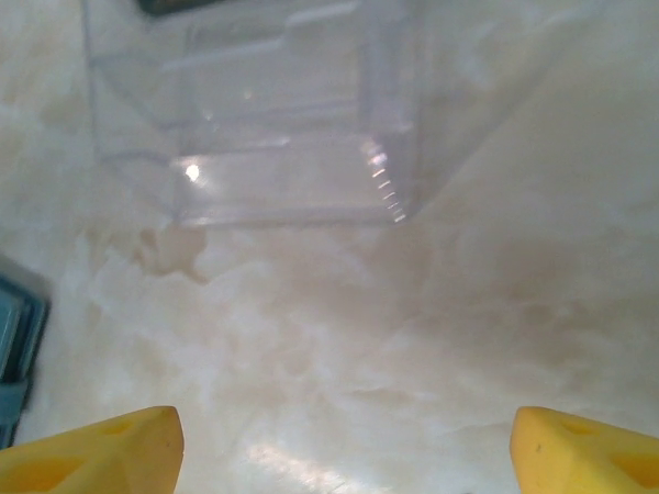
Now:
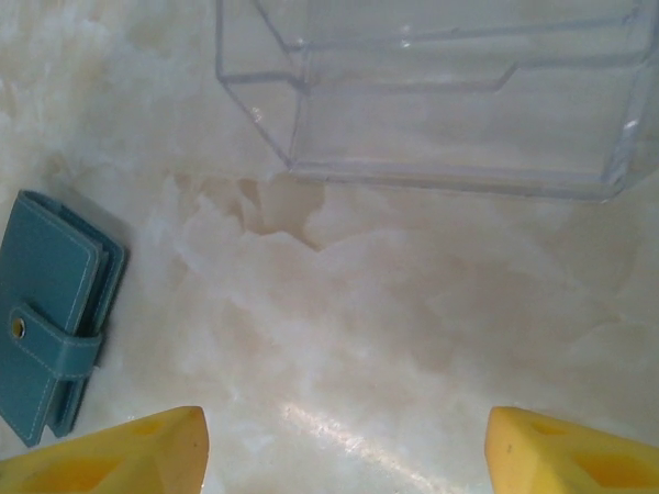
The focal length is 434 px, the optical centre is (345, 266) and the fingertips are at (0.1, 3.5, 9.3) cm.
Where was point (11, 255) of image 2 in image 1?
out of view
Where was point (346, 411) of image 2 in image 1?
[237, 416]
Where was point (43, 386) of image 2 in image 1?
out of view
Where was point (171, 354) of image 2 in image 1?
[91, 389]
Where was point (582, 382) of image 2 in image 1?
[401, 364]
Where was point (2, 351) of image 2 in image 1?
out of view
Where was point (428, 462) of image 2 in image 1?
[301, 448]
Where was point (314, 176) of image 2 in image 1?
[196, 223]
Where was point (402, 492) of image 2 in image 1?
[283, 477]
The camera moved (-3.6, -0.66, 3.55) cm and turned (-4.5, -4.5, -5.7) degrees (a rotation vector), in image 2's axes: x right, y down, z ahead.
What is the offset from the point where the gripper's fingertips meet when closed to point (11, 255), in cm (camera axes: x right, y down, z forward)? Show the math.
In image 1: out of view, so can't triangulate
Depth: about 21.1 cm
Right of the camera: about -16.5 cm
Down from the camera: about -0.5 cm
Offset = (right, down, depth) - fingertips = (-16.5, -0.5, 21.1) - (0.1, 3.5, 9.3) = (-16.6, -4.0, 11.8) cm
Would closing now pinch that exact spot? no
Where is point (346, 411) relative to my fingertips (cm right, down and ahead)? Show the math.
In image 1: (237, 416)
Lens distortion: small
Without the rotation = (237, 416) rotated by (4.5, 4.5, 5.7) degrees = (262, 367)
Parallax in x = 262 - 346 = -84 px
Pixels from centre = 262 - 345 = -83 px
Depth = (focal length * move right - pixels from centre * move ahead) / parallax = (434 * (-3.6) - (-83) * 3.55) / (-84) = (-1562.4 - (-294.65)) / (-84) = -1267.75 / (-84) = 15.1 cm
Right of the camera = (x - centre x) * depth / focal length = (346 - 345) * 15.1 / 434 = 0.0 cm
Down from the camera = (y - centre y) * depth / focal length = (411 - 266) * 15.1 / 434 = 5.0 cm
Offset = (right, down, depth) - fingertips = (0.0, 5.0, 15.1) - (0.1, 3.5, 9.3) = (-0.1, 1.5, 5.8) cm
Would closing now pinch that exact spot? no
